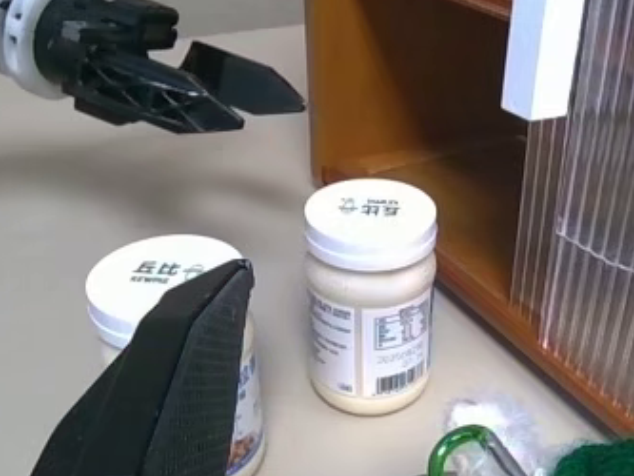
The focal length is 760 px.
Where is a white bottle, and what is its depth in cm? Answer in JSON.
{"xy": [372, 227], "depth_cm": 30.4}
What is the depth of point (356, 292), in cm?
30.7
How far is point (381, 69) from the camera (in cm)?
45.0
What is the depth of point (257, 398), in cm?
30.3
